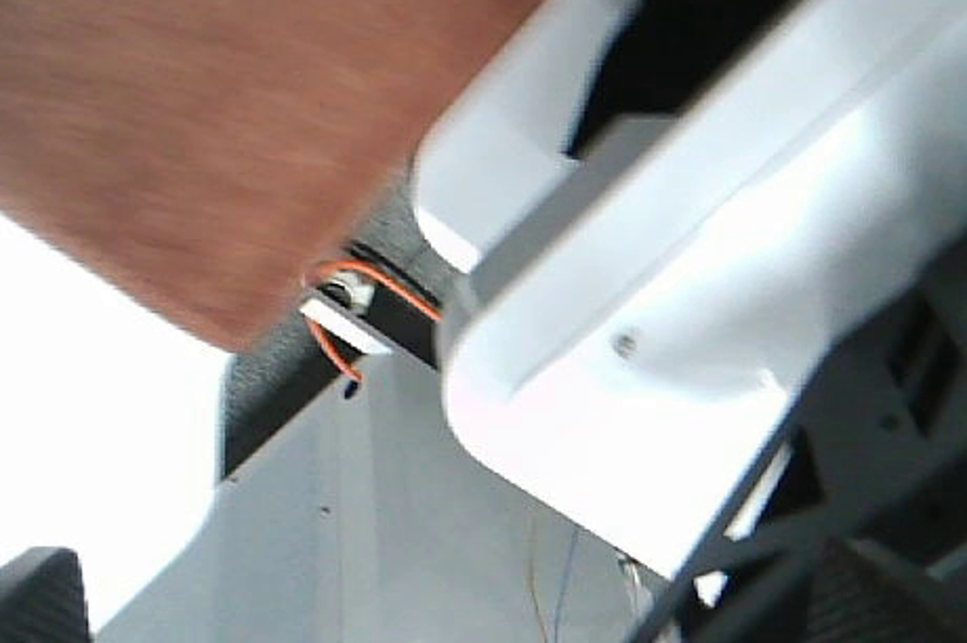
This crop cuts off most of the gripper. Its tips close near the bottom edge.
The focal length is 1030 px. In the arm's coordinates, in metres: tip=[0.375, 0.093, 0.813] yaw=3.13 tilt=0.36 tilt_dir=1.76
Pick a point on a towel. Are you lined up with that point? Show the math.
Towel: pixel (183, 76)
Going straight down, the gripper lands at: (412, 206)
Error right in the picture ≈ -0.036 m
Error up in the picture ≈ 0.026 m
Picture right, in the arm's axes = (cos(yaw), sin(yaw)) = (cos(3.13), sin(3.13)) = (-1.000, 0.012)
Picture up, in the arm's axes = (-sin(yaw), cos(yaw)) = (-0.012, -1.000)
Move = error right * picture right + error up * picture up = -0.036 * (-1.000, 0.012) + 0.026 * (-0.012, -1.000) = (0.036, -0.026) m
New position = tip + move = (0.375, 0.093) + (0.036, -0.026) = (0.411, 0.067) m
Distance to move = sqrt(0.036^2 + (-0.026)^2) = 0.044 m
Lined up (within 0.02 m)? 0.044 >= 0.02, so no
